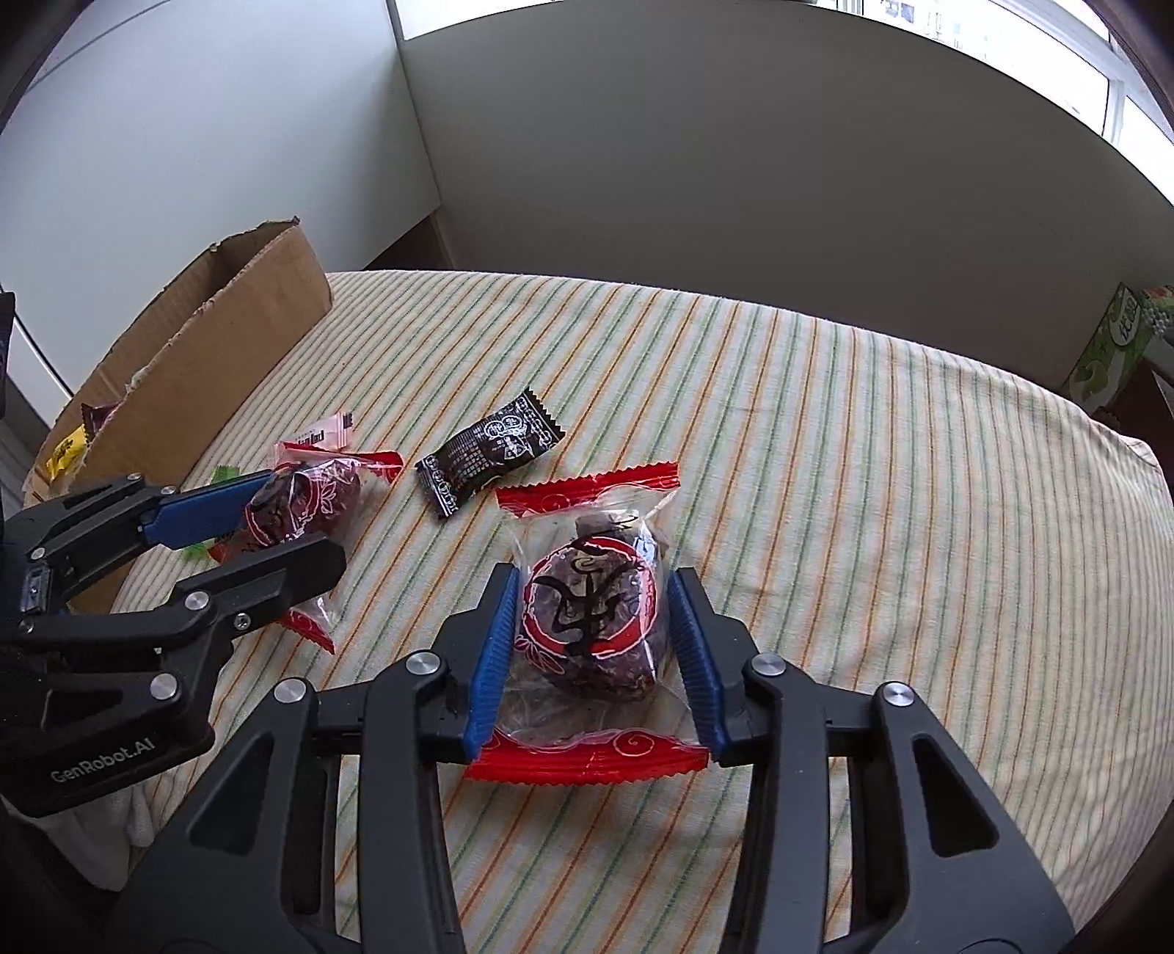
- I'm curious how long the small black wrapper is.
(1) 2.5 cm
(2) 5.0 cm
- 2
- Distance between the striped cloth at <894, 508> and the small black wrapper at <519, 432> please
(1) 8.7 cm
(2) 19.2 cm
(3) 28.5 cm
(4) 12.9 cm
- 4
